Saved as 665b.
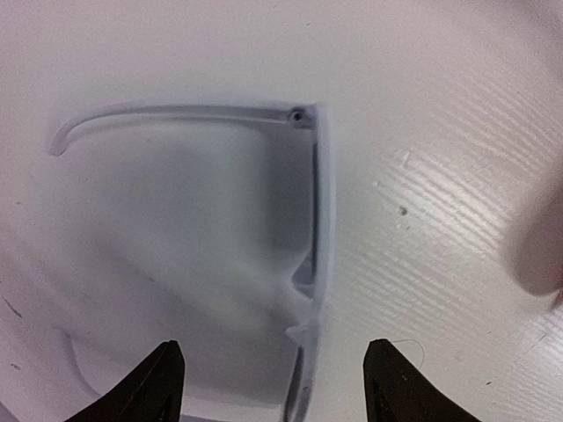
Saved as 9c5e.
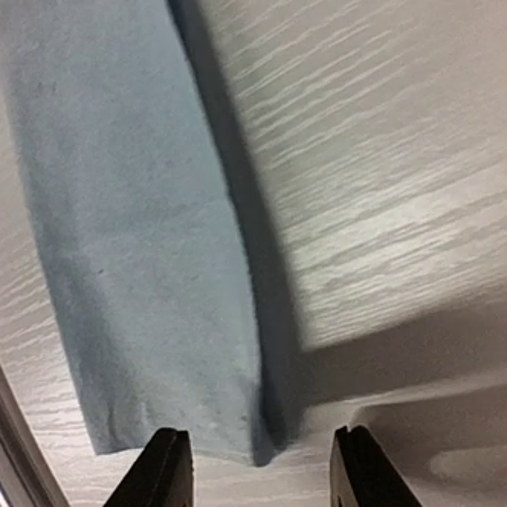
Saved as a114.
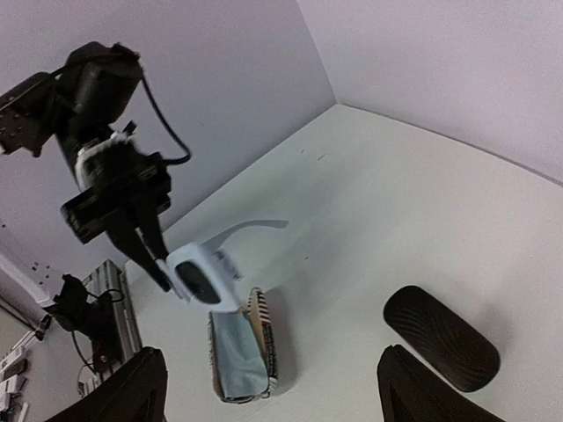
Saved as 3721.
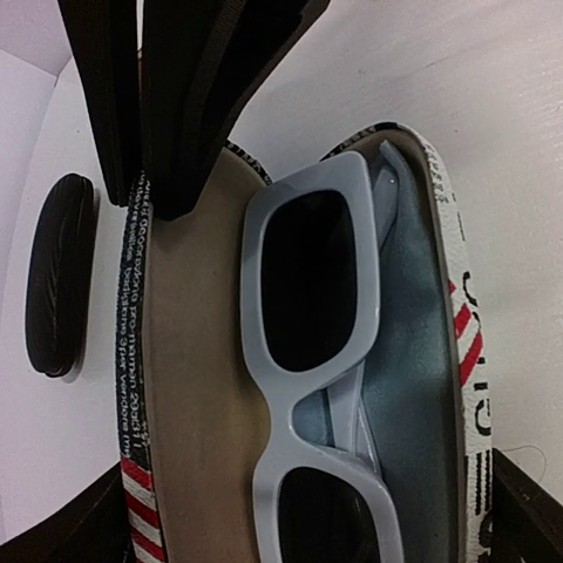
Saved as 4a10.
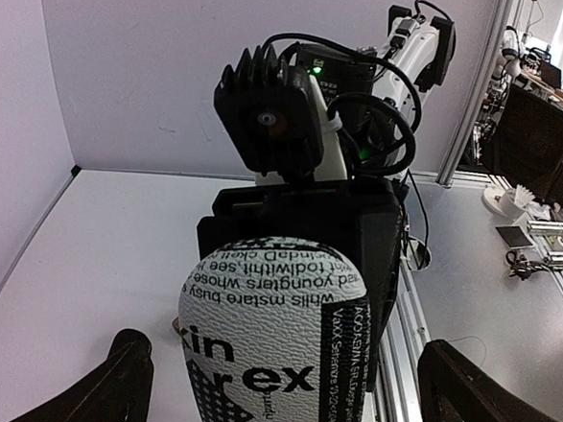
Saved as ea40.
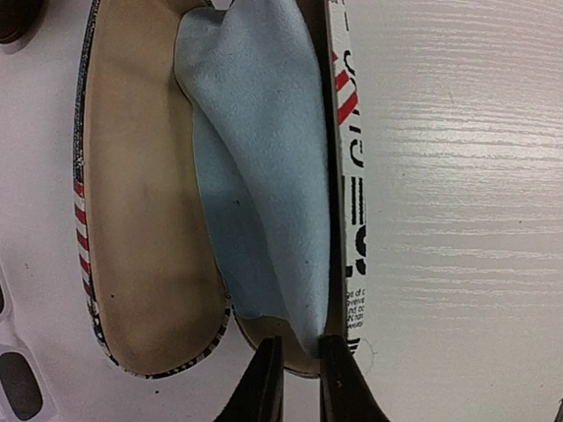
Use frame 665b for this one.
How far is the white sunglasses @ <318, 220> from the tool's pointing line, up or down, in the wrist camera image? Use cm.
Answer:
up by 2.7 centimeters
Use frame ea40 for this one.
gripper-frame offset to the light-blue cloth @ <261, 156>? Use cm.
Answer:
left by 1.2 centimeters, then up by 5.0 centimeters, then forward by 3.5 centimeters
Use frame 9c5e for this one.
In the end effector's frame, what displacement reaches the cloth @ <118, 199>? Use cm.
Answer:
left by 3.3 centimeters, then up by 3.3 centimeters, then forward by 4.4 centimeters
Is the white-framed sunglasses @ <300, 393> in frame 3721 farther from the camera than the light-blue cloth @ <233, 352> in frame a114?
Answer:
nope
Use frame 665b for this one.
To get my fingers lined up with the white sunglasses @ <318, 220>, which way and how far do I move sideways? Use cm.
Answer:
right by 2.0 centimeters
